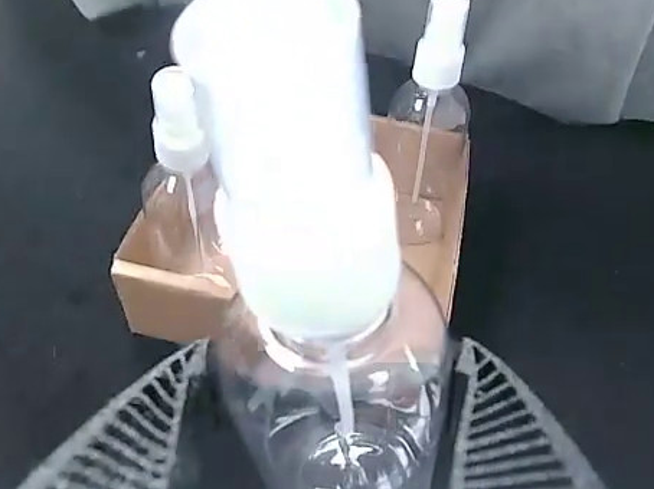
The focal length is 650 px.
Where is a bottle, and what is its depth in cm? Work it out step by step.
Pixel: (429, 99)
Endpoints: (389, 116), (468, 116)
Size in the image = 468 - 389 = 79 px
Real size ≈ 4.0 cm
Distance = focal length · real size / size in the image = 650 · 4.0 / 79 = 32.9 cm
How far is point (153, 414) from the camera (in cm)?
9.9
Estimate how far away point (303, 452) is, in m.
0.122
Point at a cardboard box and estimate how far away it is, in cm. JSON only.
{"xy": [167, 305], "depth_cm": 29.8}
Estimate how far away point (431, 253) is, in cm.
34.1
